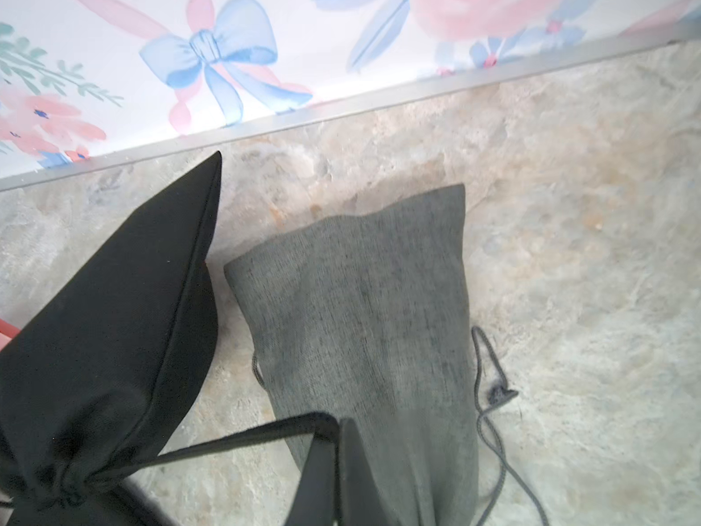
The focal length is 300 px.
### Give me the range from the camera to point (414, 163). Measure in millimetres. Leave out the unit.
305

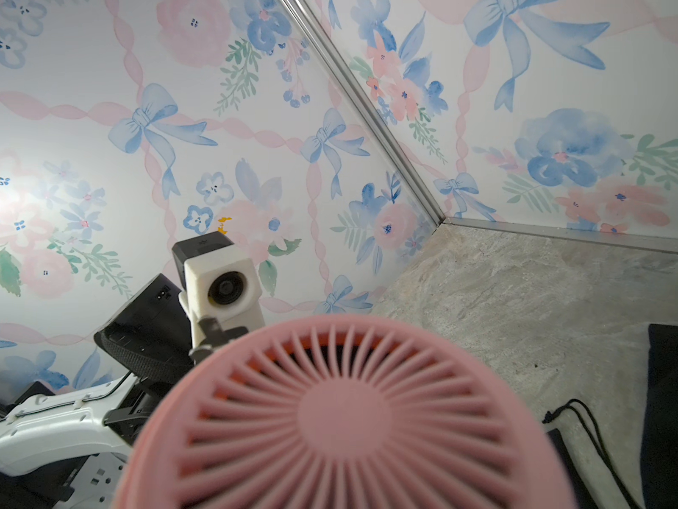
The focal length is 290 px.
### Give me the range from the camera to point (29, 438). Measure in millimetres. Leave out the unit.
301

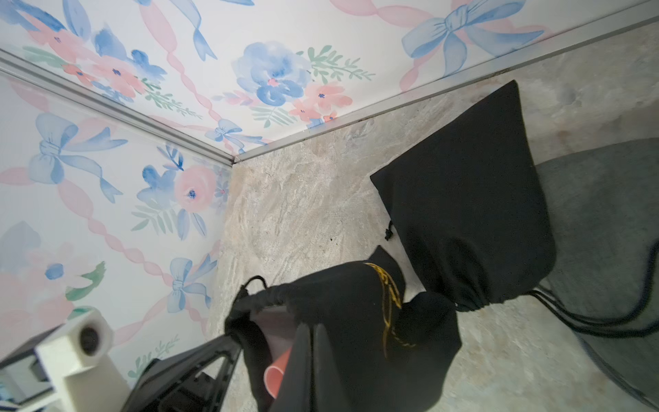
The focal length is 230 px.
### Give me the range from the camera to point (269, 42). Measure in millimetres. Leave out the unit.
345

